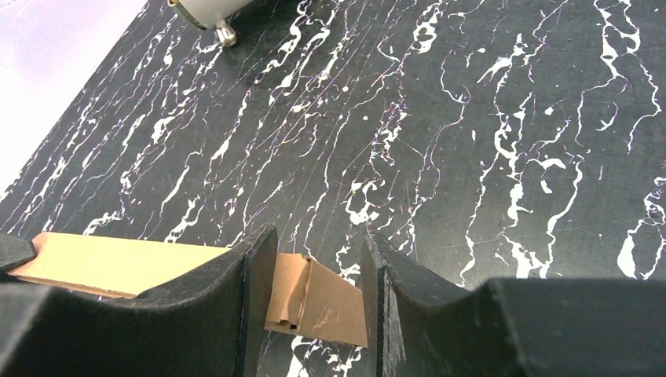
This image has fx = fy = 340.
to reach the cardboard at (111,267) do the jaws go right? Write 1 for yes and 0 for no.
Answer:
0
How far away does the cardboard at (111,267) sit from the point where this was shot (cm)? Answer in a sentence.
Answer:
The camera is separated from the cardboard at (111,267) by 17.1 cm.
